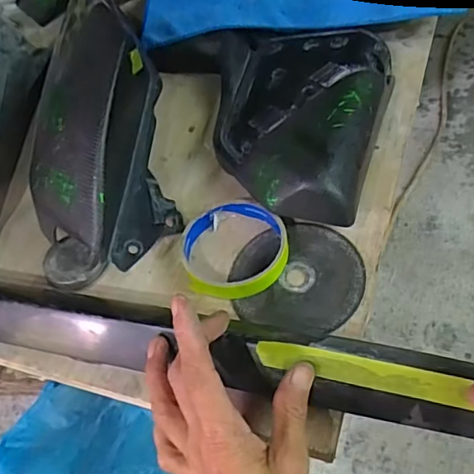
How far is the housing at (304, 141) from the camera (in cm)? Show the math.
Edges: (334, 30), (334, 226)
Real size ≈ 18.1 cm
Apparent size = 226 − 30 = 196 px
Focal length ≈ 520 px
Depth = focal length × real size ÷ apparent size = 520 × 18.1 ÷ 196 = 48.0 cm
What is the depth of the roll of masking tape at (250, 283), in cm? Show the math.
Edges: (182, 250), (289, 250)
Real size ≈ 8.5 cm
Apparent size = 289 − 182 = 107 px
Depth = focal length × real size ÷ apparent size = 520 × 8.5 ÷ 107 = 41.3 cm
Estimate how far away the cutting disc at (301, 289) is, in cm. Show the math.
Edges: (227, 278), (366, 278)
Real size ≈ 10.8 cm
Apparent size = 366 − 227 = 139 px
Depth = focal length × real size ÷ apparent size = 520 × 10.8 ÷ 139 = 40.4 cm
